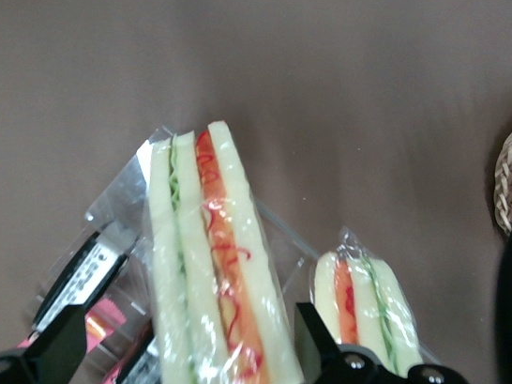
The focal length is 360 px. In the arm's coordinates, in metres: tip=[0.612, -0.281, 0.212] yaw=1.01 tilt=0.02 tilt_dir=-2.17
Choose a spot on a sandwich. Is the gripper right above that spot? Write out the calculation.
Sandwich: at (216, 281)
Going straight down, the gripper lands at: (193, 306)
Error right in the picture: about 0.010 m
Error up in the picture: about 0.013 m
Picture right, in the arm's axes = (cos(yaw), sin(yaw)) = (cos(1.01), sin(1.01)) = (0.532, 0.847)
Picture up, in the arm's axes = (-sin(yaw), cos(yaw)) = (-0.847, 0.532)
Move = error right * picture right + error up * picture up = 0.010 * (0.532, 0.847) + 0.013 * (-0.847, 0.532) = (-0.006, 0.015) m
Goal = tip + move = (0.612, -0.281) + (-0.006, 0.015) = (0.606, -0.266) m
Distance to move = sqrt((-0.006)^2 + 0.015^2) = 0.016 m
Lined up (within 0.02 m)? 0.016 < 0.02, so yes
